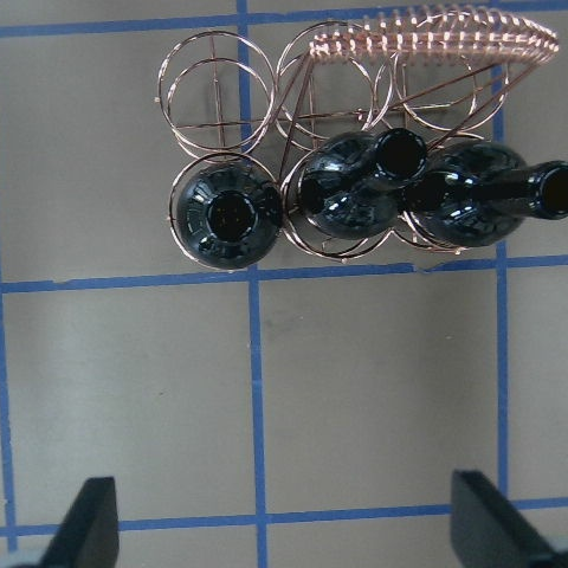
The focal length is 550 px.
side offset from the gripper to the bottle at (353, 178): 2 inches right
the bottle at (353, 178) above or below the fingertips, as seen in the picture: above
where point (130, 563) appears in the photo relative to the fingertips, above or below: below
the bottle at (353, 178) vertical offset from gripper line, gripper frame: 4 inches up
